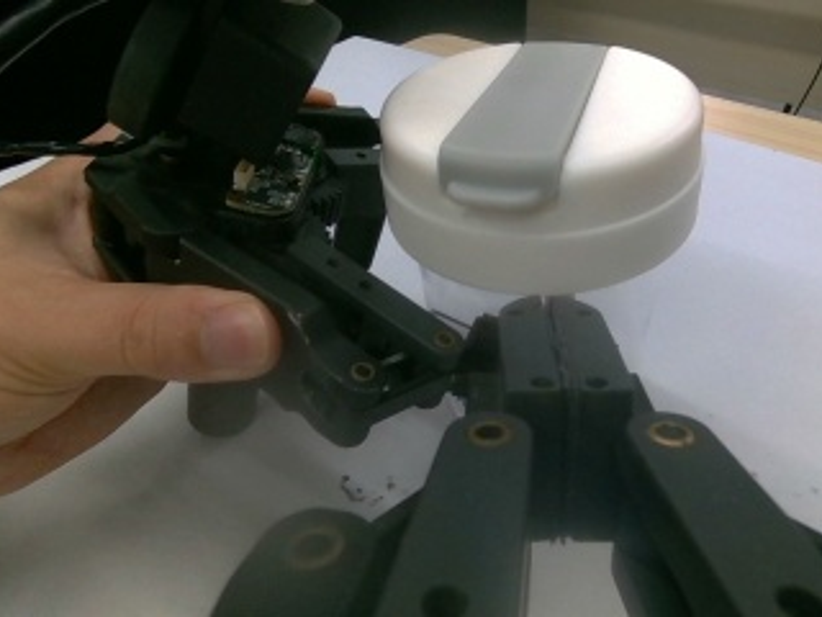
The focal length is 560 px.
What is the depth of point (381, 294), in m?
0.129
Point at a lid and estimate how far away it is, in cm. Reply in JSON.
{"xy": [543, 165], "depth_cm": 10.8}
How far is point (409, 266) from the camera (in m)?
0.274
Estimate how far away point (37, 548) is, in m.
0.179
